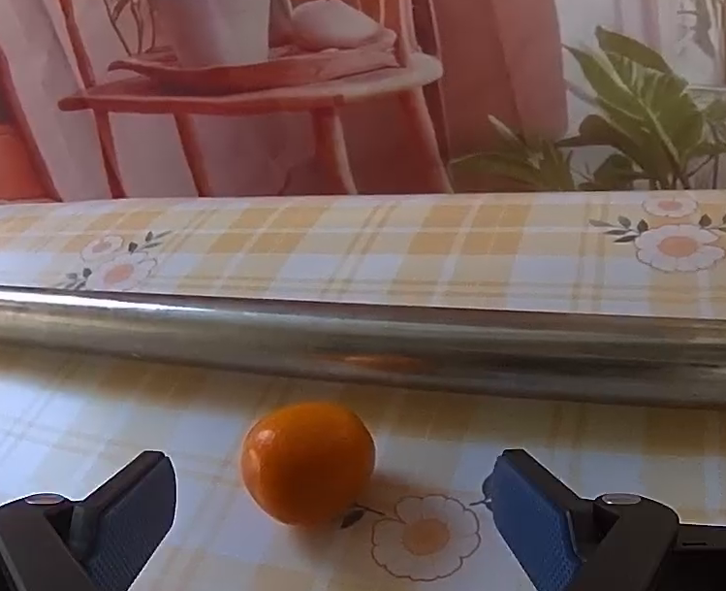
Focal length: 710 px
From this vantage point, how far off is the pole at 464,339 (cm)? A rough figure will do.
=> 23
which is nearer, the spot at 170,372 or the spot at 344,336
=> spot at 344,336
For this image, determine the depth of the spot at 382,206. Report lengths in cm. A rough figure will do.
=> 37
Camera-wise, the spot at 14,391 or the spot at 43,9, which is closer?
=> spot at 14,391
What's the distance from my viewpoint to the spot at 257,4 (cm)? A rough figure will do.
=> 64
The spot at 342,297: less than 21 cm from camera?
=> no
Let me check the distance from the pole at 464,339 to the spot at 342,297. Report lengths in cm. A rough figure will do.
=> 9
